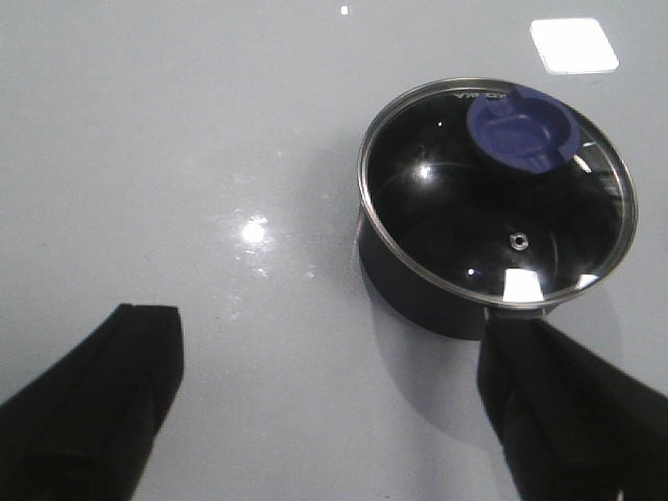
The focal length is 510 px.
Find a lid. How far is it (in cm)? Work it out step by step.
Position in the image: (506, 151)
Edge pixels: (362, 147), (632, 237)
Apparent size = √((632 - 362)² + (237 - 147)²) = 285 px
Real size ≈ 17.0 cm
Depth = focal length × real size / apparent size = 510 × 17.0 / 285 = 30.4 cm
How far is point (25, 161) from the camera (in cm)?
42.1
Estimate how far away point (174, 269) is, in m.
0.38
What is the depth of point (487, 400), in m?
0.10
